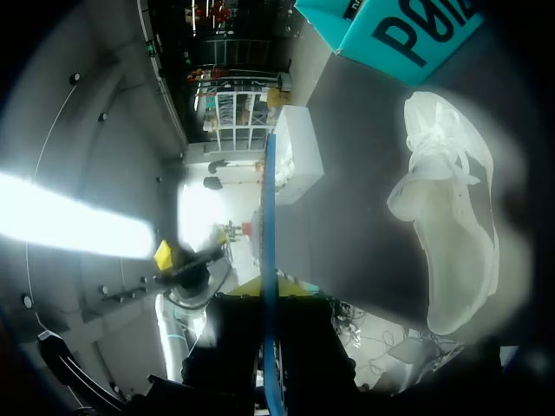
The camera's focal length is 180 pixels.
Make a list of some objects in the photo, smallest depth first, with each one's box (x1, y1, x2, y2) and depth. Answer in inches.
1. white box: [274, 106, 324, 205], 22.9 in
2. white metal shelf: [215, 91, 275, 151], 155.2 in

